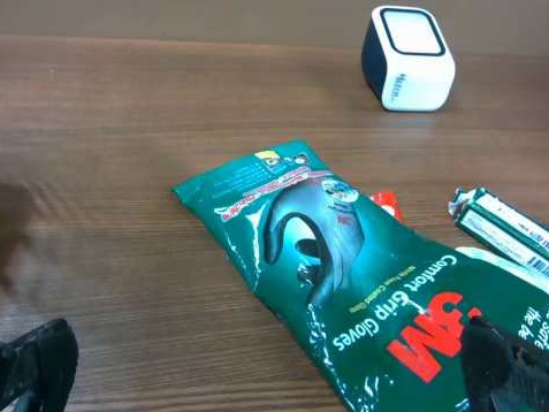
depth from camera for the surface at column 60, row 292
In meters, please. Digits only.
0.252
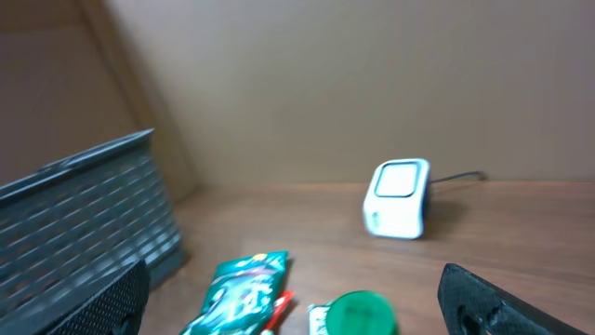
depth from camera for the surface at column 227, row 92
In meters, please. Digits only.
0.839
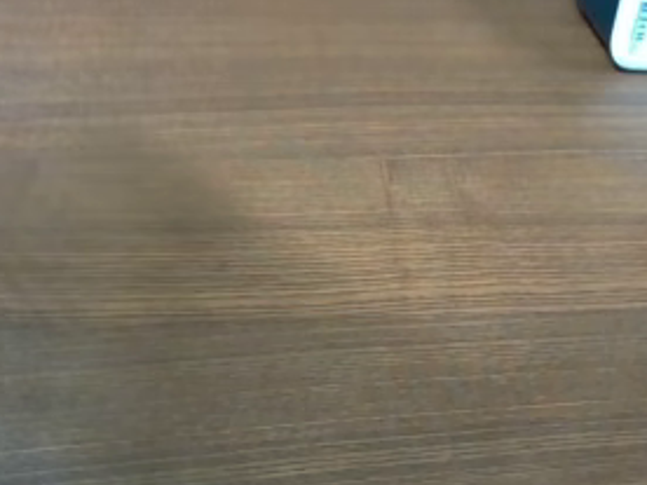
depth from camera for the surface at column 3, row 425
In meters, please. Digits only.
0.259
